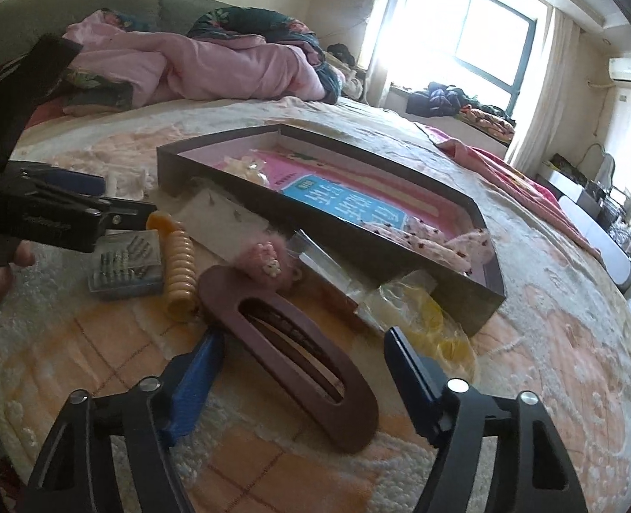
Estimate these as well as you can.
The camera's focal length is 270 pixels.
Q: Tell me the distance from the camera to the pink bobble at [265, 259]. Measure in centimeters. No need to be exact. Leave out the unit.
A: 13
Q: i need the depth for point [469, 65]
Measure in centimeters. No need to be exact. Leave out the unit.
A: 221
Q: the depth at the yellow packet, in centimeters? No need to be exact. Leave out the unit.
A: 13
Q: The brown clip nearer to the lens than point [412, 89]? Write 1 for yes and 0 for no.
A: 1
Q: Locate the small case with one point.
A: [128, 263]
